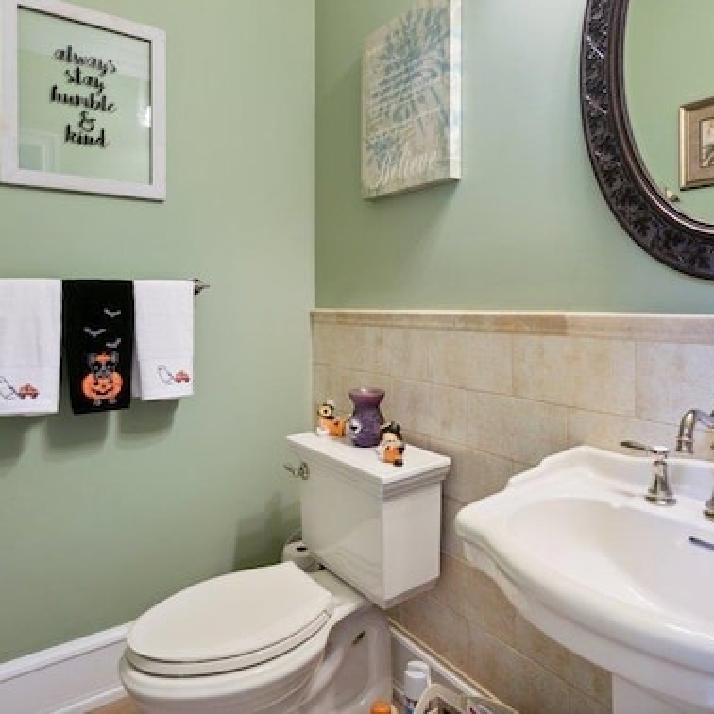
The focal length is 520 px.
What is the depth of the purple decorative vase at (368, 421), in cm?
144.2
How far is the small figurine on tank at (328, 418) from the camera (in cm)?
154.9
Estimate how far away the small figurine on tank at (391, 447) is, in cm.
132.0
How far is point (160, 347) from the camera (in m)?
1.55
